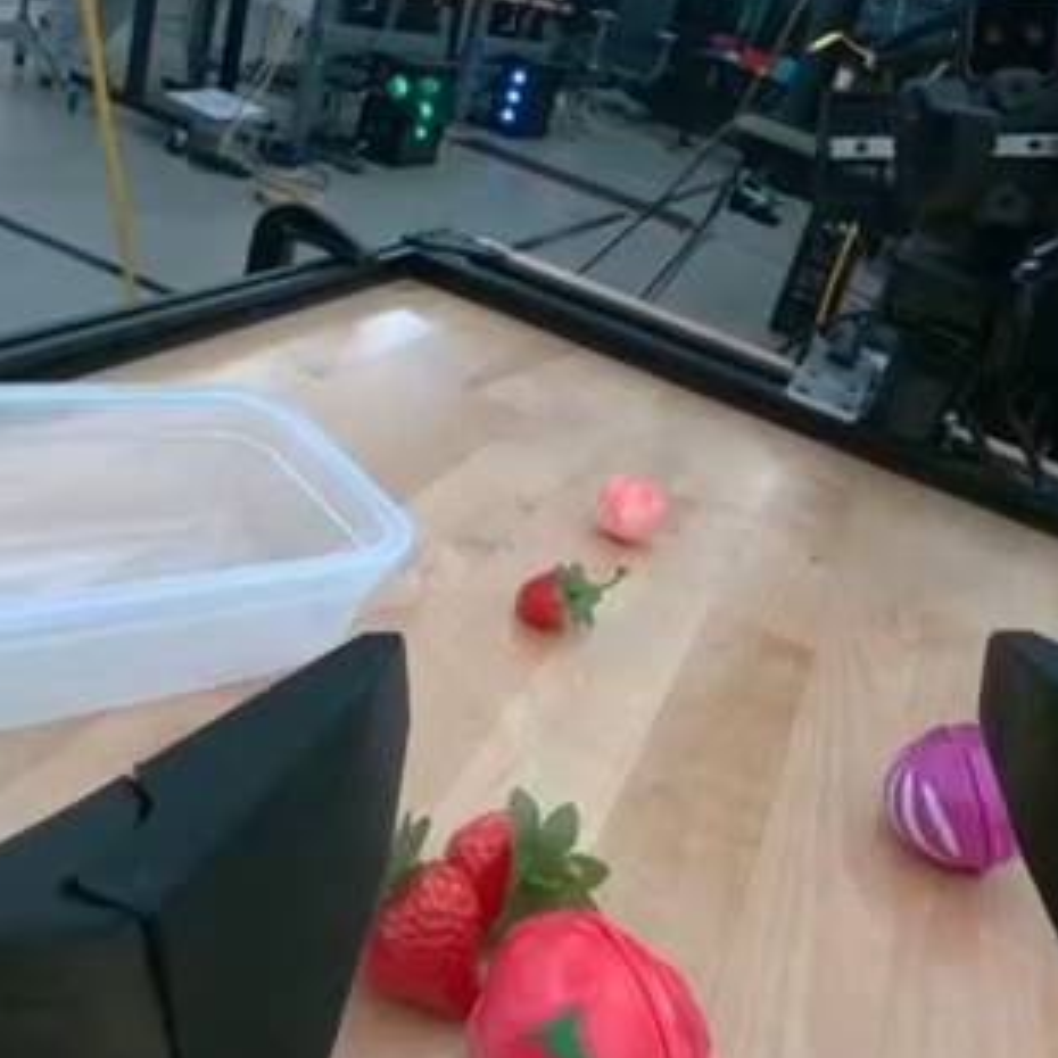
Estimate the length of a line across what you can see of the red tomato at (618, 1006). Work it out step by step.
True size: about 4.6 cm
Opposite edges: (476, 1006), (697, 1006)
Size in pixels = 697 - 476 = 221 px
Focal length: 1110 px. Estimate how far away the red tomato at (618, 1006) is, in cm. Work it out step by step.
Distance = focal length * true size / size in pixels = 1110 * 4.6 / 221 = 23.1 cm
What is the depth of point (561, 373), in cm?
68.2
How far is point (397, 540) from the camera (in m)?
0.346
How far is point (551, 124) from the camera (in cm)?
463.3
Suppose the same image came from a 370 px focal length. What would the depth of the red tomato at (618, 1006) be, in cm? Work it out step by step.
Distance = focal length * true size / size in pixels = 370 * 4.6 / 221 = 7.7 cm
